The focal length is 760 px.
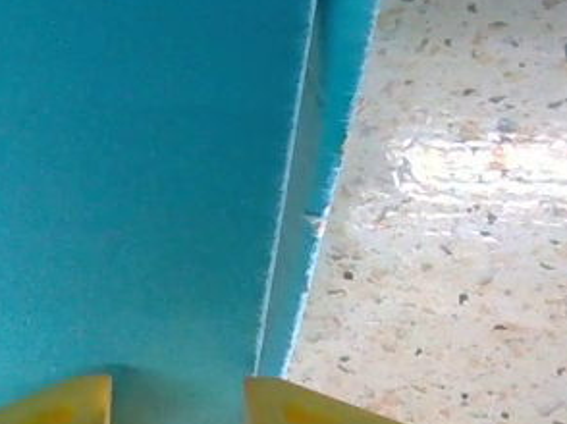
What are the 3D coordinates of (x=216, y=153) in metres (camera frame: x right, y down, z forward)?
(-0.009, -0.008, 0.099)

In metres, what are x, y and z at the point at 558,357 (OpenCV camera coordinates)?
(0.051, 0.027, 0.156)

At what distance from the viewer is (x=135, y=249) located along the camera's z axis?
0.102 meters

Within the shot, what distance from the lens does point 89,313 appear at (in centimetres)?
10.3

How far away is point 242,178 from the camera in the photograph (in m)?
0.100

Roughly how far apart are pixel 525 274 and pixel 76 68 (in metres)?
0.094

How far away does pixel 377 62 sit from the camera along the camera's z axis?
0.438 feet

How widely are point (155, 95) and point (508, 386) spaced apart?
4.06 inches

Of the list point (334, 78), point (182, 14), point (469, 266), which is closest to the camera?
point (182, 14)

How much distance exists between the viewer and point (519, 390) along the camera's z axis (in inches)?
6.40

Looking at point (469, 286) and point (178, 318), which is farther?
point (469, 286)

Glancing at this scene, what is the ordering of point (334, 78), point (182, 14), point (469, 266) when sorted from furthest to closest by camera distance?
1. point (469, 266)
2. point (334, 78)
3. point (182, 14)

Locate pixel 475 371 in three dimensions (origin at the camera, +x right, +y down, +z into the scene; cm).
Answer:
(3.8, 3.2, 16.3)

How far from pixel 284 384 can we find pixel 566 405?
9.2 cm

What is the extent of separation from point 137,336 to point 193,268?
0.012 meters

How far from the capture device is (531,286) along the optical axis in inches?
5.89

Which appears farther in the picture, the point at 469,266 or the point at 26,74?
the point at 469,266

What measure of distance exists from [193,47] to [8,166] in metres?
0.030

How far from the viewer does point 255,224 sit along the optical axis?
0.336 ft

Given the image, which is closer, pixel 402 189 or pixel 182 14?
pixel 182 14

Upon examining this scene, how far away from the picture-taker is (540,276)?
0.148 m

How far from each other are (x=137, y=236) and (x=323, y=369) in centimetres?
8.4

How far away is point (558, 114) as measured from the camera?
131 millimetres
